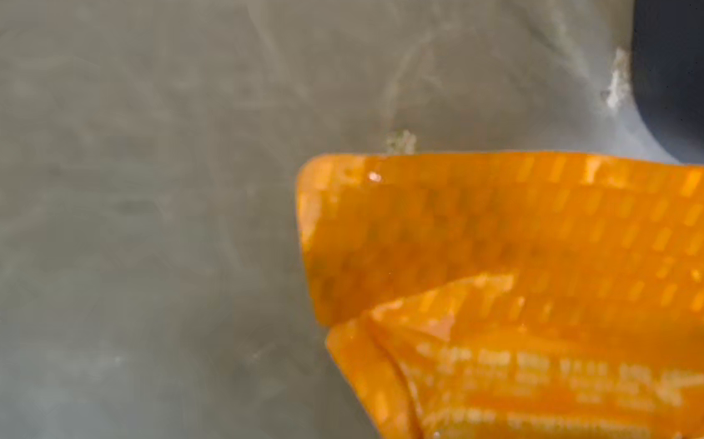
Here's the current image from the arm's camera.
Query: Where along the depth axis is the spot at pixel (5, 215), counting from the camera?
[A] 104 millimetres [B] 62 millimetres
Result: [A]
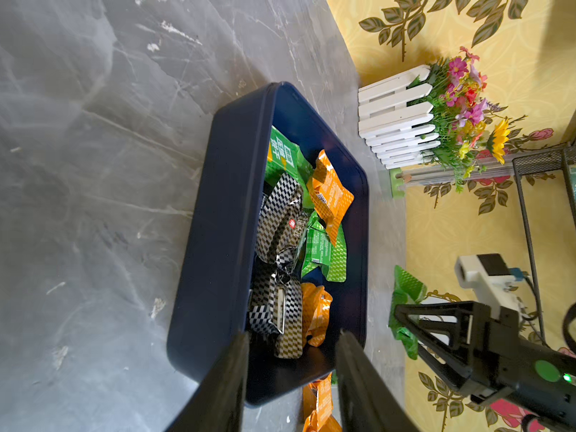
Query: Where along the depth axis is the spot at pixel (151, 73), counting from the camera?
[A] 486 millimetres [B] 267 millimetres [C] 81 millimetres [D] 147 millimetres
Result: [D]
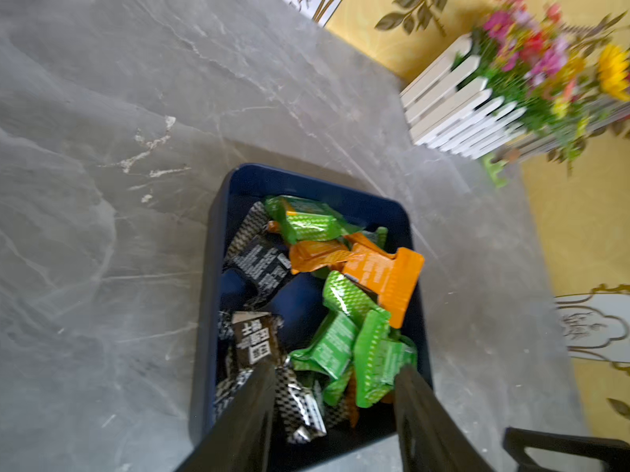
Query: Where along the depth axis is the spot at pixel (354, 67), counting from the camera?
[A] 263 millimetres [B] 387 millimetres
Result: [B]
